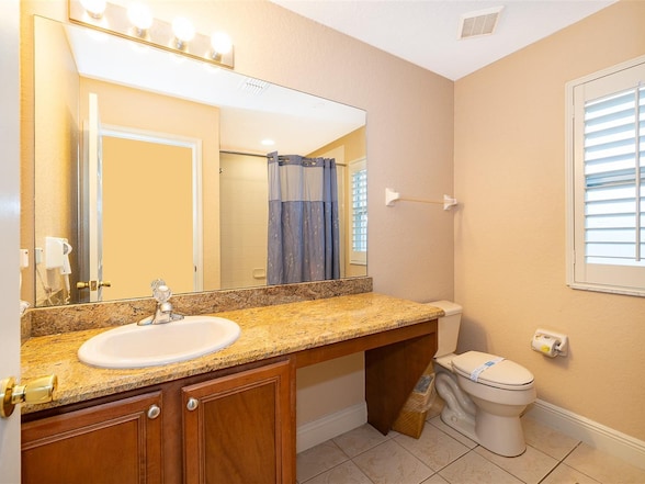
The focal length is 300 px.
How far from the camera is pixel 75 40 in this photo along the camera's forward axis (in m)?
1.22

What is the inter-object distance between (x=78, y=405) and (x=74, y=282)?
2.03 ft

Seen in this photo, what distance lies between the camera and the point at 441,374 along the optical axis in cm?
199

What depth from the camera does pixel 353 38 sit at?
182 centimetres

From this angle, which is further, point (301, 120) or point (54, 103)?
point (301, 120)

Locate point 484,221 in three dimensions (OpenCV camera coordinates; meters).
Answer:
(1.17, -0.15, 2.13)

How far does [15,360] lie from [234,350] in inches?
19.7

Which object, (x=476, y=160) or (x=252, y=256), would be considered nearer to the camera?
(x=252, y=256)

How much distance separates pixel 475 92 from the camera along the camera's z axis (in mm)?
2175

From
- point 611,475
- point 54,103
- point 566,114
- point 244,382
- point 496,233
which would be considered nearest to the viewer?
point 244,382

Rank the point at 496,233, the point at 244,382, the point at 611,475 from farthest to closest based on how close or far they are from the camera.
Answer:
1. the point at 496,233
2. the point at 611,475
3. the point at 244,382

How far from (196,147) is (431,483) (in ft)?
6.35

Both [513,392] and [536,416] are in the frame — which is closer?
[513,392]

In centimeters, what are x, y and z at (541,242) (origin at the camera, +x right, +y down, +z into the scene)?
(136, 0, 182)

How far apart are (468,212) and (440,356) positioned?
1.06 metres

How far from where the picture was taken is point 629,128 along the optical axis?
1.46m

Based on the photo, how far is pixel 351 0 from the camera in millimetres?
1531

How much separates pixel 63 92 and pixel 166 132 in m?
0.35

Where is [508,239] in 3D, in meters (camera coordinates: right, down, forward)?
(1.26, -0.01, 1.98)

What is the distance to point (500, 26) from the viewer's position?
1694 millimetres

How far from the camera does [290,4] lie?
1.57m

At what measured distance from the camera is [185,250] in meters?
1.41

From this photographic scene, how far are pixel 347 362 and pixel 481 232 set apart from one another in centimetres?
132
